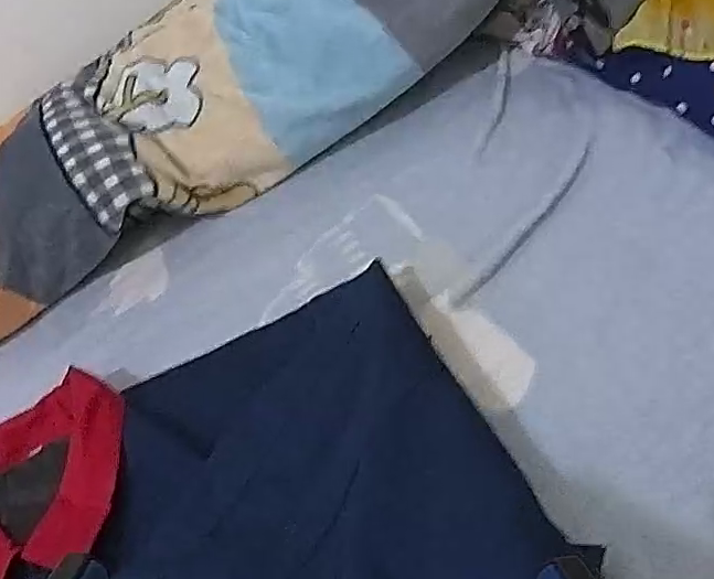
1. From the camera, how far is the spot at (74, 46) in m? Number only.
1.014
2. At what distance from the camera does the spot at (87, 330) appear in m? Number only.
0.556
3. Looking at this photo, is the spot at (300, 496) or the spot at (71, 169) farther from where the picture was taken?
spot at (71, 169)
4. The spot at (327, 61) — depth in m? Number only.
0.544
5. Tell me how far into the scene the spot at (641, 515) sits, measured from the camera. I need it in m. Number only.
0.250
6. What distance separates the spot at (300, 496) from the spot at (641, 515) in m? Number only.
0.158
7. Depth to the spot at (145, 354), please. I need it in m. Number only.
0.489
